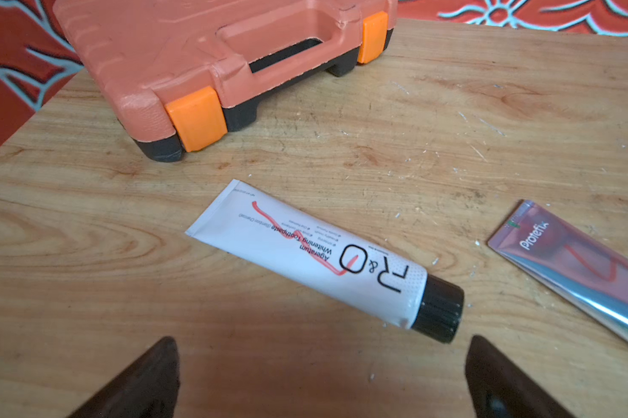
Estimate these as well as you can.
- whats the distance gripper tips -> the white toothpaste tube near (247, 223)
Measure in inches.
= 3.8
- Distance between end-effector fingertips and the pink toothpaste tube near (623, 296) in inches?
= 6.9
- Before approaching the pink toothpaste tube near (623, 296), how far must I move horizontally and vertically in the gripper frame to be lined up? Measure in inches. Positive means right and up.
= 6.5, -1.2
